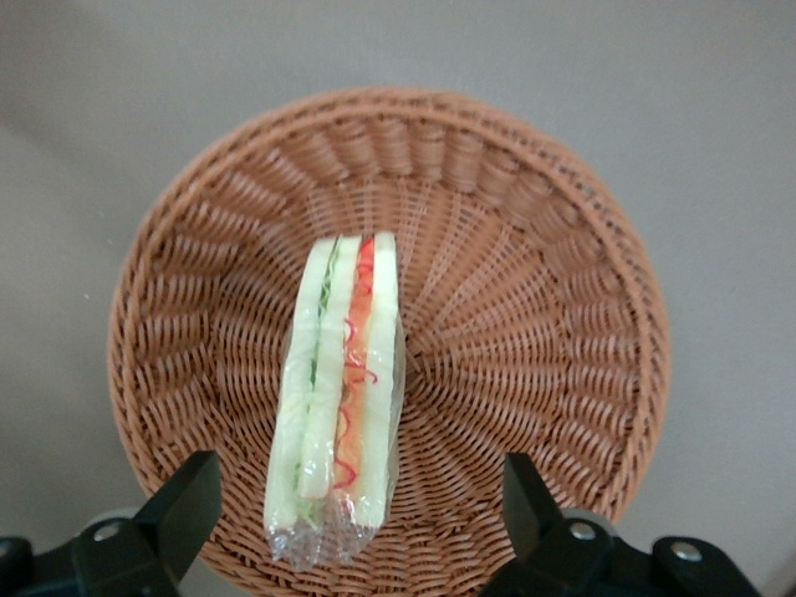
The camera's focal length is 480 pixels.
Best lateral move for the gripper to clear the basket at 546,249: left.
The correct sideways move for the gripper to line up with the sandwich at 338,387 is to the left.
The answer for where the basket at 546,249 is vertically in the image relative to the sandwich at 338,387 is up.
